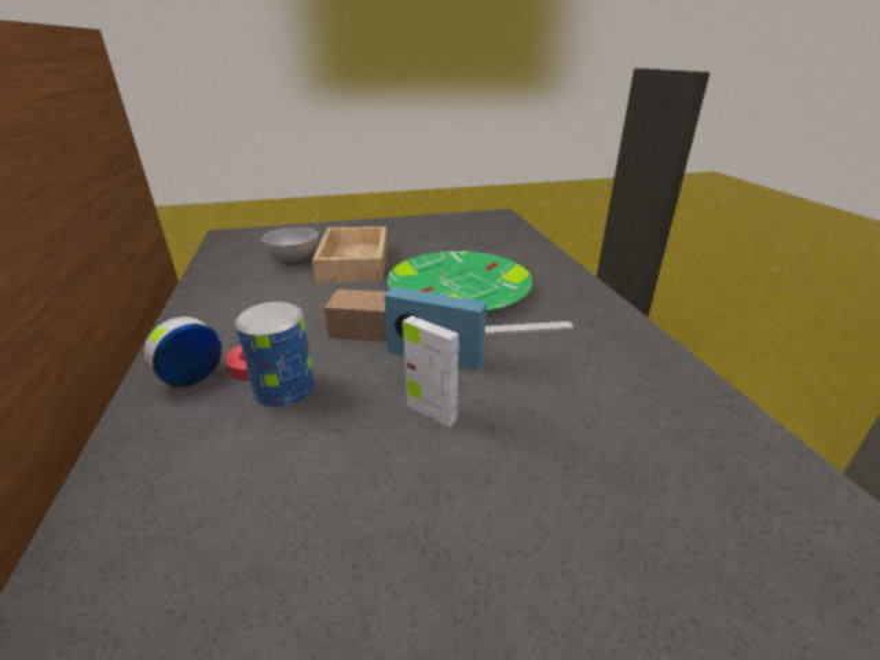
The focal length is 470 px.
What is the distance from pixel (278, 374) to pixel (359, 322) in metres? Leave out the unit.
0.171

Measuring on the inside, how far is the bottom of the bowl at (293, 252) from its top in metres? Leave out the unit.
0.049

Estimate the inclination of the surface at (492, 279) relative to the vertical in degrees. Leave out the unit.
90

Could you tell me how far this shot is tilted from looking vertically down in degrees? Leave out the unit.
59

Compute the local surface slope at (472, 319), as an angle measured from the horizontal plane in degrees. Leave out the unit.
90

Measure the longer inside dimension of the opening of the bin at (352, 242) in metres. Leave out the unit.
0.162

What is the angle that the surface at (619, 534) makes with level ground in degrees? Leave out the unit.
0

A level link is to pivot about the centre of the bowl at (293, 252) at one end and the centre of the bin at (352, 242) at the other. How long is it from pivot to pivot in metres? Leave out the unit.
0.123

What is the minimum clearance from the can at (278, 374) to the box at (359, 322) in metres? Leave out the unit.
0.093

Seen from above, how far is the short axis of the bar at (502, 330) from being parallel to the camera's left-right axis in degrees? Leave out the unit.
84

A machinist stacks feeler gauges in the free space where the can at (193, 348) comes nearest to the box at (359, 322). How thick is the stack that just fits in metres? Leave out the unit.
0.142

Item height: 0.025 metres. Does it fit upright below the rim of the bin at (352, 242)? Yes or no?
yes

